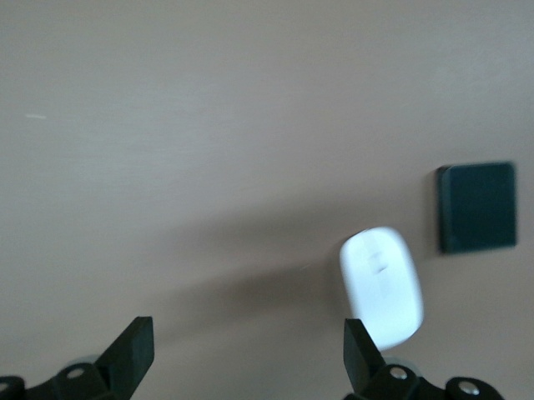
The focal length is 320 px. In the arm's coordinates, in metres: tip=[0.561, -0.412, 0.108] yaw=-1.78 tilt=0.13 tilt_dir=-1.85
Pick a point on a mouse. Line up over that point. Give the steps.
Mouse: at (380, 281)
Where the gripper would land: (240, 263)
Gap right in the picture ≈ 0.105 m
Gap up in the picture ≈ -0.007 m
Picture right, in the arm's axes = (cos(yaw), sin(yaw)) = (cos(-1.78), sin(-1.78)) = (-0.208, -0.978)
Picture up, in the arm's axes = (-sin(yaw), cos(yaw)) = (0.978, -0.208)
Move = gap right * picture right + gap up * picture up = 0.105 * (-0.208, -0.978) + (-0.007) * (0.978, -0.208) = (-0.029, -0.101) m
New position = tip + move = (0.561, -0.412) + (-0.029, -0.101) = (0.532, -0.513) m
Distance to move = sqrt((-0.029)^2 + (-0.101)^2) = 0.105 m
Lined up before the move (within 0.02 m)? 0.105 >= 0.02, so no
